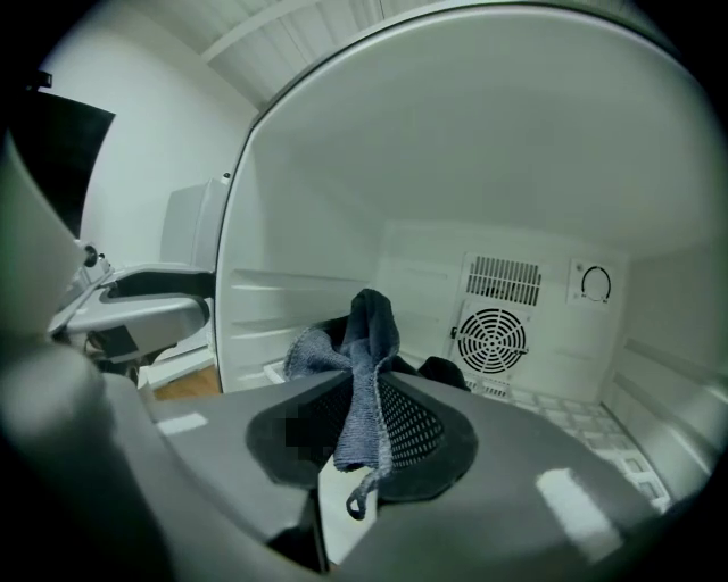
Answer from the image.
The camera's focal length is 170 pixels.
How far apart, point to point, are the round fan grille at [494, 338] and the blue-grey knit cloth at [370, 340]? [centimetres] Number only.
16.0

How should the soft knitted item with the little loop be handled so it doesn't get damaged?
Grip it gently by the thick fabric and avoid tugging on the loop, so the knit doesn't stretch or snag.

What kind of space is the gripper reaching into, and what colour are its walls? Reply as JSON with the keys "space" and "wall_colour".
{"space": "box-like compartment with vents at the back", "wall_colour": "white"}

Can you tell how far the round fan grille at [494, 338] is from the camera? [centimetres] Number only.
17.0

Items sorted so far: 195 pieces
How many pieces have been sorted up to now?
So far, 195 pieces have been sorted.

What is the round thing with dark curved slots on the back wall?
A fan or vent grille

Measure the straight-line distance from the spot at pixel [472, 349] to the spot at pixel [414, 180]. [centimetres] Number only.
19.7

